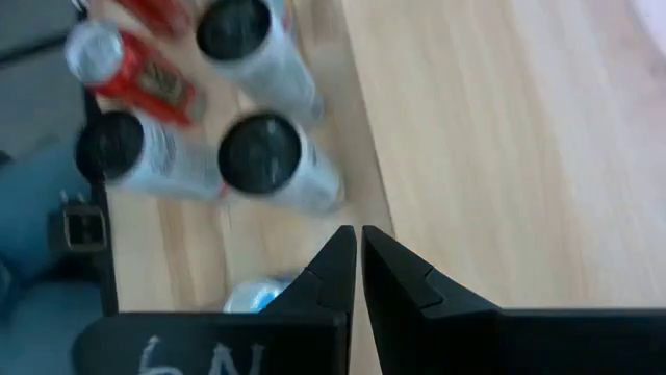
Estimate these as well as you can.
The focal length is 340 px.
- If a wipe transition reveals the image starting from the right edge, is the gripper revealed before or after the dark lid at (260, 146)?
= before
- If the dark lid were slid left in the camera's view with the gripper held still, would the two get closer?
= no
